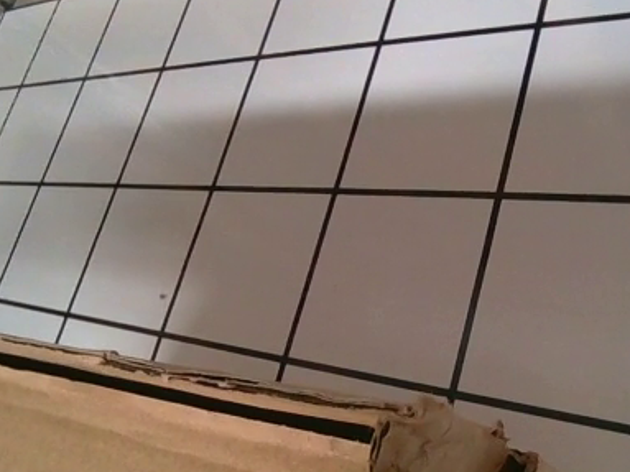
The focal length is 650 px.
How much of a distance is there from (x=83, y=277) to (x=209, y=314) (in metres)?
0.13

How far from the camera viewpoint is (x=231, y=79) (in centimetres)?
47.3

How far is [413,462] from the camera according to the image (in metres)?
0.10

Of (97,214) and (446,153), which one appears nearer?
(446,153)

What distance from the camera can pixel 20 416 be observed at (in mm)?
192

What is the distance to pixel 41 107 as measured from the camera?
611 mm

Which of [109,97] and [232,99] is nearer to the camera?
[232,99]

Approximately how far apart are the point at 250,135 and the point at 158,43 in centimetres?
16.1

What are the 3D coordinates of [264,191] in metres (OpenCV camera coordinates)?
(-0.030, -0.027, 0.410)

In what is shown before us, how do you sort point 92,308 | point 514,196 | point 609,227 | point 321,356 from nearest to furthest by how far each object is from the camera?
point 609,227 → point 514,196 → point 321,356 → point 92,308

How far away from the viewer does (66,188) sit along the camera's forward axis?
53.7 centimetres

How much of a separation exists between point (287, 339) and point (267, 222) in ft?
0.26

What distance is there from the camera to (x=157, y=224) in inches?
17.91

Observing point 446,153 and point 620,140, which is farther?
point 446,153

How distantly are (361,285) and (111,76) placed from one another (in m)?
0.33

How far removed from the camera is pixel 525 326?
0.919ft

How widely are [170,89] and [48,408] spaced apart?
0.36 m

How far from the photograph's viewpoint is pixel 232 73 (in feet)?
1.56

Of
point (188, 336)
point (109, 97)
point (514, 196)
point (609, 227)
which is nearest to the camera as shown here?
point (609, 227)

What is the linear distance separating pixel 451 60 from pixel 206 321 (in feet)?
0.68

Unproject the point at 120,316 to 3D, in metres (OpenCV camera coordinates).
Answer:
(-0.126, 0.054, 0.438)

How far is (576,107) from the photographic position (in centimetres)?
31.1

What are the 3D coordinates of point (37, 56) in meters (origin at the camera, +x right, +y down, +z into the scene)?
(-0.260, -0.167, 0.656)
